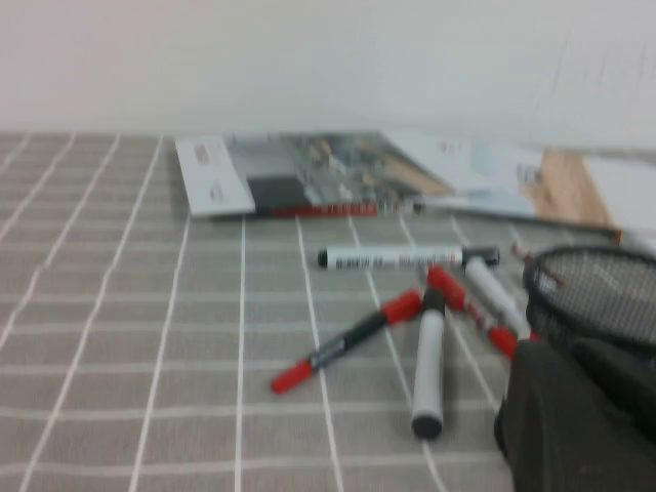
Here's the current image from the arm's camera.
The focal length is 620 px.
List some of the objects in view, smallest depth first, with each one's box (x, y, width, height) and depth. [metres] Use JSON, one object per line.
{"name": "white marker", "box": [411, 288, 34, 152], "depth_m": 0.324}
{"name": "black mesh cup", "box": [523, 246, 133, 118], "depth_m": 0.326}
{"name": "red marker", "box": [427, 265, 90, 94], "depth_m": 0.400}
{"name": "red marker", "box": [271, 289, 150, 105], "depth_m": 0.427}
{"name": "white marker", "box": [464, 257, 67, 81], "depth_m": 0.470}
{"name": "white marker", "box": [318, 245, 182, 25], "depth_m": 0.476}
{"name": "magazine", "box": [176, 130, 480, 102], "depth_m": 0.620}

